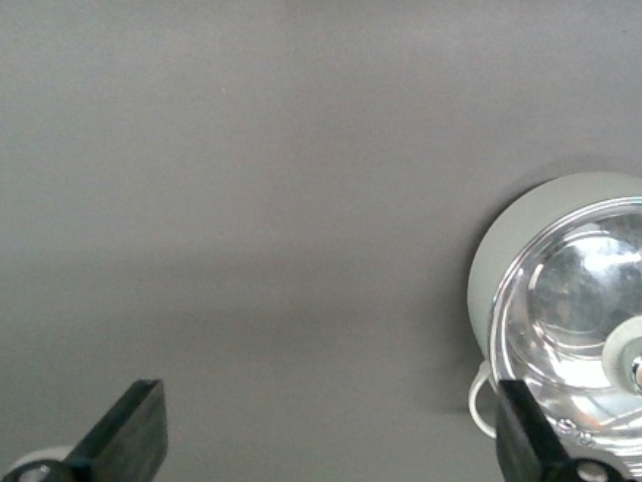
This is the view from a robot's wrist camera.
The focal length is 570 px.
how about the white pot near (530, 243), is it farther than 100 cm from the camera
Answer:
no
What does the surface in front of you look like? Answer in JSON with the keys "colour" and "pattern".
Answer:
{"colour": "grey", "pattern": "plain"}
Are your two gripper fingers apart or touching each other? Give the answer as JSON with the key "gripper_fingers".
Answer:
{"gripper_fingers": "apart"}
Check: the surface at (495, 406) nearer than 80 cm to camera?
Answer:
yes
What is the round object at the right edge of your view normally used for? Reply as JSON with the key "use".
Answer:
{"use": "cooking food"}
